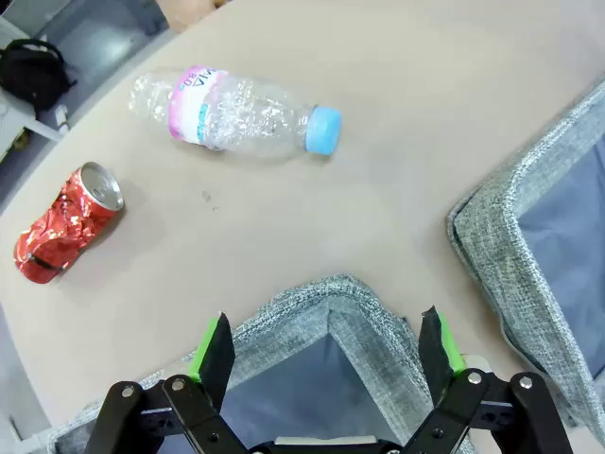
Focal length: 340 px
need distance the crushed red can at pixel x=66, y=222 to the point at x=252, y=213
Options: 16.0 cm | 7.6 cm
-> 16.0 cm
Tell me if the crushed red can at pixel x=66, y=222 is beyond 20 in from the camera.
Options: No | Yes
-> No
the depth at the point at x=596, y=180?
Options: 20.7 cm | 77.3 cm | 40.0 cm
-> 20.7 cm
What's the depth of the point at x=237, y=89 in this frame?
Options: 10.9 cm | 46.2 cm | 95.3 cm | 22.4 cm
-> 22.4 cm
